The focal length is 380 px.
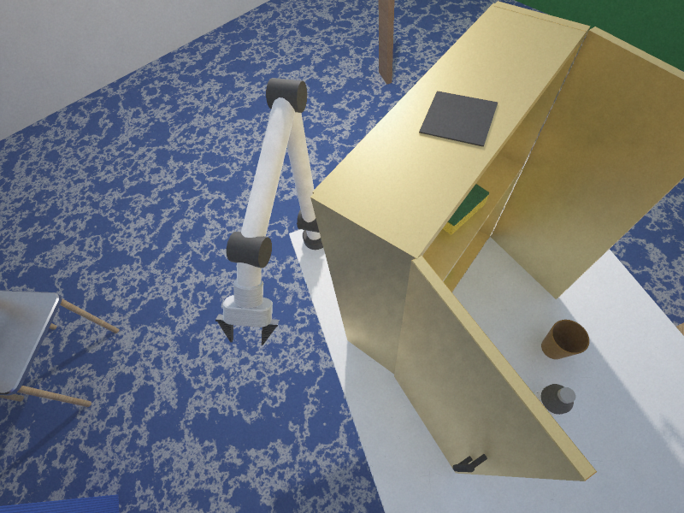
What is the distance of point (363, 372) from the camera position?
0.987 meters

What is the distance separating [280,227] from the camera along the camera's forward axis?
2.327 metres

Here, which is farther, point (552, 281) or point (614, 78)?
point (552, 281)

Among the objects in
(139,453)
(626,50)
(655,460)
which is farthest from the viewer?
(139,453)

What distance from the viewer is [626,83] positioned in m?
0.600

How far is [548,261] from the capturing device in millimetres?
979

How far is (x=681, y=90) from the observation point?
543mm

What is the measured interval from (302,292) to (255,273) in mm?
1366

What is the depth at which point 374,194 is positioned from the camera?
48.1 cm

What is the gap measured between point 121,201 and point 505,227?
2463 mm

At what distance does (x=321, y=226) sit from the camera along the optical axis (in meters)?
0.539

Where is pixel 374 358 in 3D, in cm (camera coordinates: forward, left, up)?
(98.4, -8.6, -26.6)

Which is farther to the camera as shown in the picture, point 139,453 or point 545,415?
point 139,453

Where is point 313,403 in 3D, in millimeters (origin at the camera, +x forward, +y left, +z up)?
(1806, 137, -701)

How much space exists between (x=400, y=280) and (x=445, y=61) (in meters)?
0.364

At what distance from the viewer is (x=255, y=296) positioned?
75.3 centimetres

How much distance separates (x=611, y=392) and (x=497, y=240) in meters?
0.473

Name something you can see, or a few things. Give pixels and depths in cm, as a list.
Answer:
- bottle (557, 398): 79.4 cm
- cup (565, 339): 95.9 cm
- tile (459, 118): 53.0 cm
